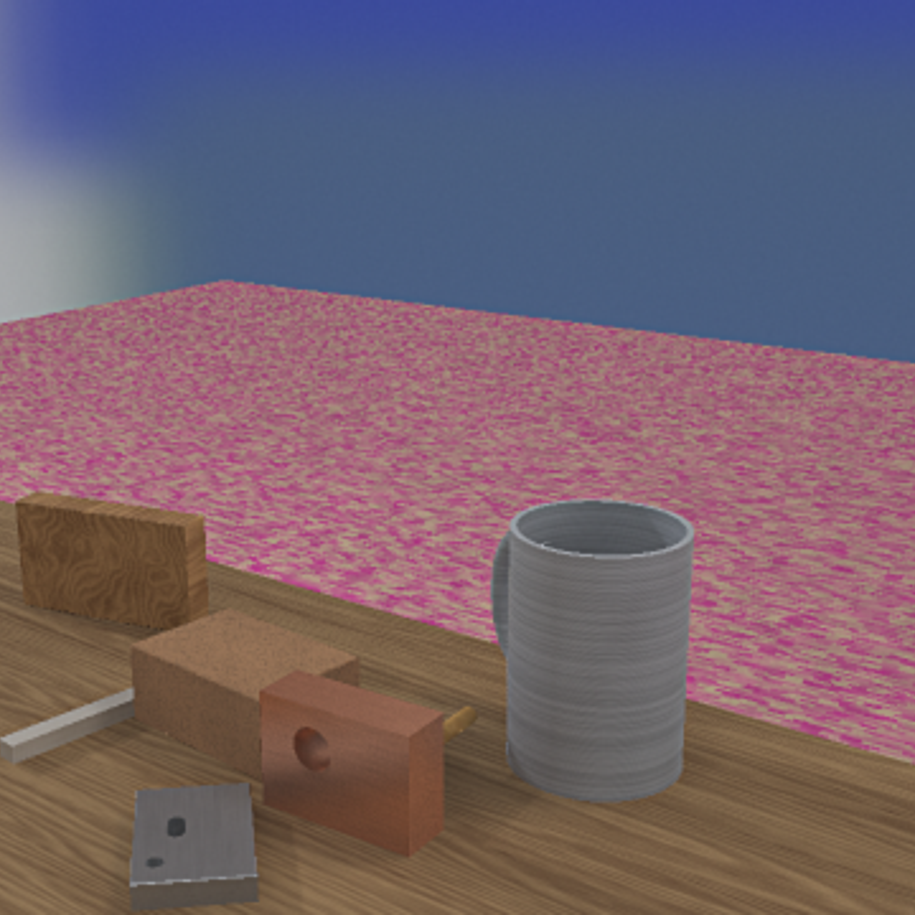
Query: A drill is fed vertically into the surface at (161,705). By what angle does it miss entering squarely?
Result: 90 degrees
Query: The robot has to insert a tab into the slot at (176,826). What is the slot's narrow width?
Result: 0.7 cm
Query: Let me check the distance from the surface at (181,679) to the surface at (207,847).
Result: 11.7 cm
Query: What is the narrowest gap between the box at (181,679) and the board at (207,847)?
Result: 2.1 cm
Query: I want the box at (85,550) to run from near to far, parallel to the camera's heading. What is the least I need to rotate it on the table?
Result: 68 degrees
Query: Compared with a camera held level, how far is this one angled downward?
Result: 16 degrees
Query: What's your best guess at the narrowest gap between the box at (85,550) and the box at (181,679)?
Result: 6.6 cm
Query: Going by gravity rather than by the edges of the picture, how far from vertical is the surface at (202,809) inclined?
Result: 90 degrees
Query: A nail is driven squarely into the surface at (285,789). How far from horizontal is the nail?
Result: 0 degrees
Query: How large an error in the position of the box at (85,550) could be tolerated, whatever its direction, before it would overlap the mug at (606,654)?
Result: 18.5 cm
